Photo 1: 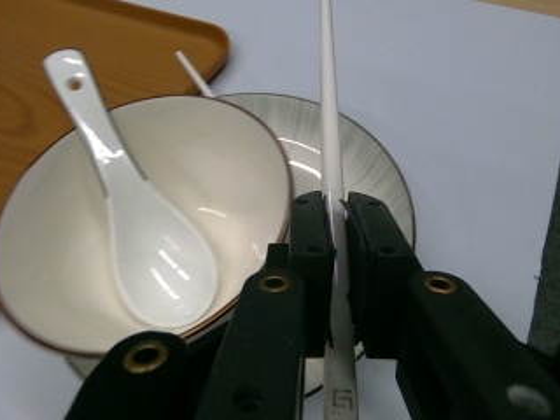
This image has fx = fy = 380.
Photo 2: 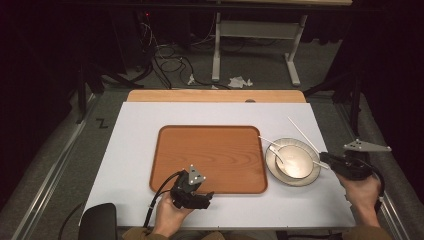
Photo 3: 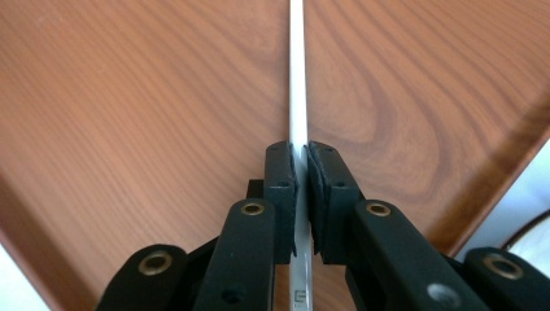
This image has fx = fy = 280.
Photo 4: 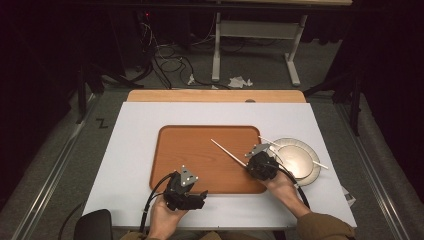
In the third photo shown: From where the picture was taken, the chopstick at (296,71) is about 11.8cm away.
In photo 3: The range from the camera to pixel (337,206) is 7.4cm.
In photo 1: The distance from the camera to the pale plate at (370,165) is 20.2cm.
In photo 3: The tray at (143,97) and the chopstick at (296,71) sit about 6.4cm from each other.
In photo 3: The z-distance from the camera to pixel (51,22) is 12.2cm.
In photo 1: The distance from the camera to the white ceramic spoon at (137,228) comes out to 17.5cm.
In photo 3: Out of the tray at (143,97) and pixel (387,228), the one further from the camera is the tray at (143,97).
